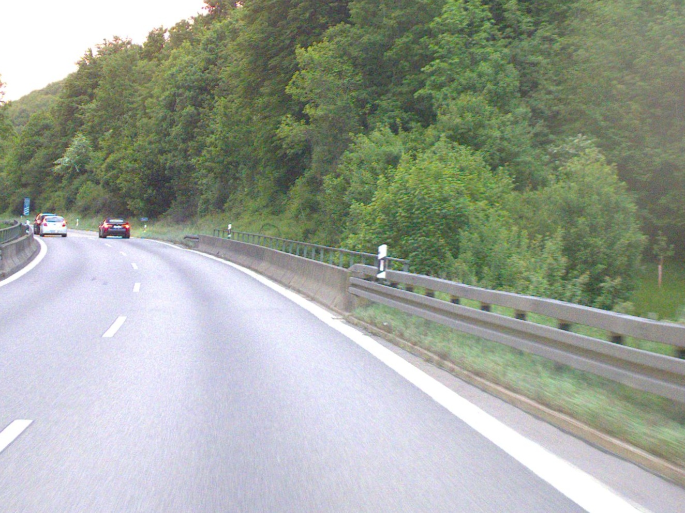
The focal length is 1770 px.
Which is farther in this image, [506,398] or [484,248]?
[484,248]

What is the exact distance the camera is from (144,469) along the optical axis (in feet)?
38.6

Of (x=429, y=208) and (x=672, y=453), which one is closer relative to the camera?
(x=672, y=453)

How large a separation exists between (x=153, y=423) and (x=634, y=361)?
3977 millimetres

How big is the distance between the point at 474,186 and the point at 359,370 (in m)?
47.0

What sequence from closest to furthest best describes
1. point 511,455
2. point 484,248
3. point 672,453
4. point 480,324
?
1. point 672,453
2. point 511,455
3. point 480,324
4. point 484,248

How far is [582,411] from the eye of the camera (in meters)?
14.8

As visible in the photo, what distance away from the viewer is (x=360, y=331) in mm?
27907

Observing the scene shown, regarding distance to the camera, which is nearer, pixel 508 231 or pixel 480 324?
pixel 480 324

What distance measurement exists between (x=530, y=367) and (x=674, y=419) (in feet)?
15.1

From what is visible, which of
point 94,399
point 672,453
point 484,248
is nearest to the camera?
point 672,453

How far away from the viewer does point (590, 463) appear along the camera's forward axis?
12574 millimetres

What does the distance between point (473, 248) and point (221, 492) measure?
186 feet

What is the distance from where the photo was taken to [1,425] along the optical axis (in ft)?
47.4

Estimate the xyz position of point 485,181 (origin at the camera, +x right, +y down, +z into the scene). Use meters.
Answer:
(5.52, -2.89, 68.62)

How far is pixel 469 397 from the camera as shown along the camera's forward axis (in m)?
17.5

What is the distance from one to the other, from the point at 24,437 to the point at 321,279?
101 feet

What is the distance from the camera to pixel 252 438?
1382cm

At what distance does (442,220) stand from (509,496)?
55634 millimetres

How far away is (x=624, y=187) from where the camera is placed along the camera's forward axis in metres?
72.2

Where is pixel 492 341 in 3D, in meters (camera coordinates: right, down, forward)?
(1.79, 1.01, 21.24)

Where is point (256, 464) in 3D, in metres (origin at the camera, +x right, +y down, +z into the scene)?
(-0.59, 1.42, 12.15)

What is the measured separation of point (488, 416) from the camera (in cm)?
1574
